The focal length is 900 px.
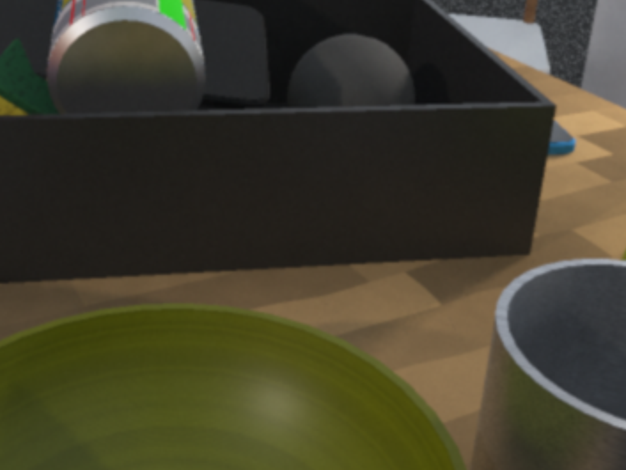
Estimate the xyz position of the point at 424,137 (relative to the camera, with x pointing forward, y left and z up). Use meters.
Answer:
(0.387, -0.048, 0.042)

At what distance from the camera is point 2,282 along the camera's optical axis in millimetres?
382

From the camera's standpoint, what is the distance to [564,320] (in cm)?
28.1

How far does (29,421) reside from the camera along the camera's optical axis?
0.27 metres

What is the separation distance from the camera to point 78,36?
35.7cm

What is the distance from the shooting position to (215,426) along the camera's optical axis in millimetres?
290

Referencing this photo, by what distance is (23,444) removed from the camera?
0.890 feet

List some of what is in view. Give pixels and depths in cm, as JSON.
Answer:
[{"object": "can", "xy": [125, 27], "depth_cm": 35.8}]

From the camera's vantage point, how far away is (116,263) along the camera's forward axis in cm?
38.8

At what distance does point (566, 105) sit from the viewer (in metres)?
0.61
